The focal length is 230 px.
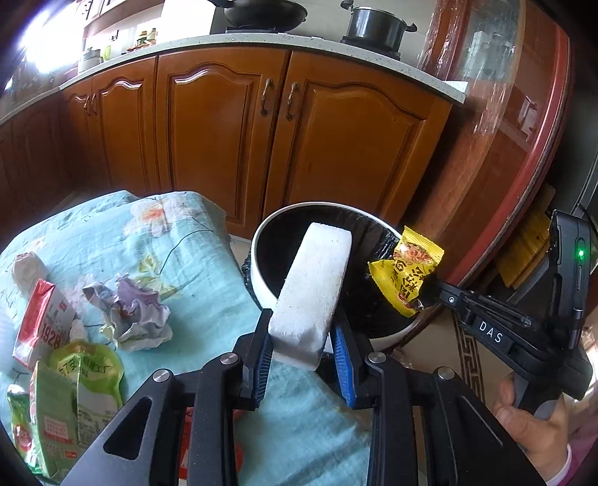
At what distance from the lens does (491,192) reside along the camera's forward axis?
0.478 metres

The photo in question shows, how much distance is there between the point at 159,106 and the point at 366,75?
2.222 ft

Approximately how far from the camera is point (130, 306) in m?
0.150

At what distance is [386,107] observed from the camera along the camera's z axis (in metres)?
0.515

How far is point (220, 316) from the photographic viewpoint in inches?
7.89

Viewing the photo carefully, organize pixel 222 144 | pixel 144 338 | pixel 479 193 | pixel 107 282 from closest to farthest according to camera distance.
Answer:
pixel 144 338 → pixel 107 282 → pixel 479 193 → pixel 222 144

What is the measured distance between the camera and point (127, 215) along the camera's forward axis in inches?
10.69

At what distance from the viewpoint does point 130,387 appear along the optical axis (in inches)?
5.22

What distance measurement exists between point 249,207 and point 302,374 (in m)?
0.722

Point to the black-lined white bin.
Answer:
[258,239]

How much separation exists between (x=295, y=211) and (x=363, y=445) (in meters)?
0.269

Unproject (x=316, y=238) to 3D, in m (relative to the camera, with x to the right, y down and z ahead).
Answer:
(0.011, -0.009, 0.140)

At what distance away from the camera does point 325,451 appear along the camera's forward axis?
129 millimetres

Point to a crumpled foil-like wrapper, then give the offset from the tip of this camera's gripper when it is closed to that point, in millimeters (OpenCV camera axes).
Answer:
(136, 314), offset (-130, 14, 21)

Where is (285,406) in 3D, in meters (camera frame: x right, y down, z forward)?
(-0.010, 0.118, 0.153)

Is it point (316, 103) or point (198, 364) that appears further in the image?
point (316, 103)

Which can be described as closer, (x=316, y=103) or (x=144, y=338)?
(x=144, y=338)

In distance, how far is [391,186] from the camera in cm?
67.4

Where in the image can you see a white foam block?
[313, 288]

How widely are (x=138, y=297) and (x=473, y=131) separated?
2.744 ft
